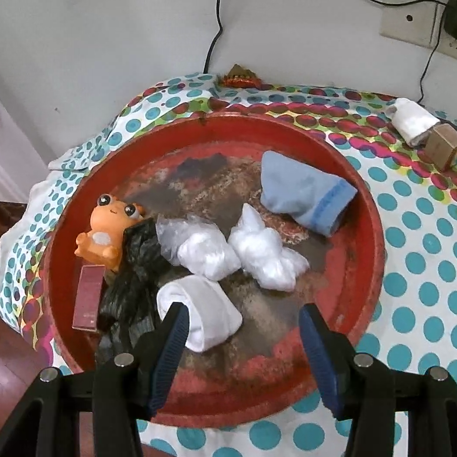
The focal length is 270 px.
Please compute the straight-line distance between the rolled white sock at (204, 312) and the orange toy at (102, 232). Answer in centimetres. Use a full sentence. The actual distance between the rolled white sock at (204, 312) and the orange toy is close to 12.7 cm.
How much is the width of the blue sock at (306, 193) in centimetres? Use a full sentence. The true width of the blue sock at (306, 193) is 5.0 cm.
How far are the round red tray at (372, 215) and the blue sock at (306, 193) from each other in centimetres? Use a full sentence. The distance separating the round red tray and the blue sock at (306, 193) is roughly 6.0 cm.
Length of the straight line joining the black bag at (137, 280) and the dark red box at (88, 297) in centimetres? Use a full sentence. The dark red box lies at a distance from the black bag of about 5.0 cm.
